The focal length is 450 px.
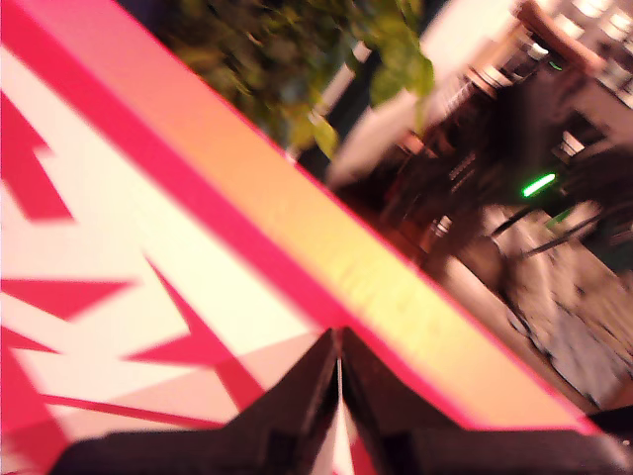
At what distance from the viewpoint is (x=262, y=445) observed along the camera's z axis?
0.056 meters

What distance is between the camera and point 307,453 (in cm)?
8.1

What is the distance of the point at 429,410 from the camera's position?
0.085 m

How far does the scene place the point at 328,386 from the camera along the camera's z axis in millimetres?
104

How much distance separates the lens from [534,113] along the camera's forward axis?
0.345m

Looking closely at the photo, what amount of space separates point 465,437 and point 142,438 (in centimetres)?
4.1

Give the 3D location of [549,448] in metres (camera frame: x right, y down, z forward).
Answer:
(0.027, 0.024, 0.054)

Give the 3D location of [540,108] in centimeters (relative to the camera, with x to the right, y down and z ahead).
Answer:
(16.2, -10.6, 34.3)

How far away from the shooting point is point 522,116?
1.149 feet

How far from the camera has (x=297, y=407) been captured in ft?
0.285

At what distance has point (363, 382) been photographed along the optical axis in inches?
3.80

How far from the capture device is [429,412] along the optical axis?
0.276 ft

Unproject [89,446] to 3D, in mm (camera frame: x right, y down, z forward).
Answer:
(-30, 25, 57)
